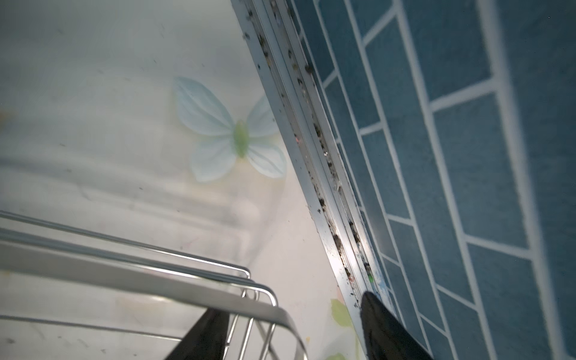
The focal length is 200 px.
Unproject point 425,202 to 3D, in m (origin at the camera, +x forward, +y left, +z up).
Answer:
(0.170, -0.111, -0.011)

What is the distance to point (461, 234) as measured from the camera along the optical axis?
15.0cm

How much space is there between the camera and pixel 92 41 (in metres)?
0.152

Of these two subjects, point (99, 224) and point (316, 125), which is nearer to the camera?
point (99, 224)

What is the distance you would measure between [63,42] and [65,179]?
93 millimetres

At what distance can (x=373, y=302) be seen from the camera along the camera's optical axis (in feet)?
0.260

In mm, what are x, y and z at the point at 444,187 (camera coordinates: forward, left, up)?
(148, -111, 1)

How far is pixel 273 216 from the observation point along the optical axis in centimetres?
19.8

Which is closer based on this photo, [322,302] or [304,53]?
[322,302]

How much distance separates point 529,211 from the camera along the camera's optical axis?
0.107 m

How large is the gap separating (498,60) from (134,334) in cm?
29.4

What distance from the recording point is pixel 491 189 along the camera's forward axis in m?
0.120

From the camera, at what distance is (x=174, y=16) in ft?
0.549

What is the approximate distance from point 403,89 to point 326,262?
164 millimetres

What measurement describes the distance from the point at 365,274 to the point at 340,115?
192mm

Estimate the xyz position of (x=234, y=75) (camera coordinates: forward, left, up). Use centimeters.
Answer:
(18.3, 5.3, 9.5)

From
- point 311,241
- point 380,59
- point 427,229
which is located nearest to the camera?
point 380,59

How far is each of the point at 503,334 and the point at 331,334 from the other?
0.144 m

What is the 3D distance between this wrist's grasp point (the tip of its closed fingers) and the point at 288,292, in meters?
0.121

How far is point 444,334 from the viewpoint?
0.216 m

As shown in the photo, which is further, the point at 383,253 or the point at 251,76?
the point at 383,253

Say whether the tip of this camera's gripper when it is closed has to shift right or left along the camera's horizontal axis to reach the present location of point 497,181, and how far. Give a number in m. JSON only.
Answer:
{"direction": "right", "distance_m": 0.118}

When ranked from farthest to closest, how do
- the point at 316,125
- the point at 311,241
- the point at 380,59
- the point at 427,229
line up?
the point at 316,125 → the point at 311,241 → the point at 427,229 → the point at 380,59

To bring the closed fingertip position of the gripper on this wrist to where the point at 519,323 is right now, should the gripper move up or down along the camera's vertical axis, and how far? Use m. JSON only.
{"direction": "down", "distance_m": 0.034}

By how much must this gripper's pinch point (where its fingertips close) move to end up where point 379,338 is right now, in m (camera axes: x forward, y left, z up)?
(-0.030, -0.029, 0.006)

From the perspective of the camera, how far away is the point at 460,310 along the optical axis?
179 mm

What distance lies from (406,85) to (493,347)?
0.673ft
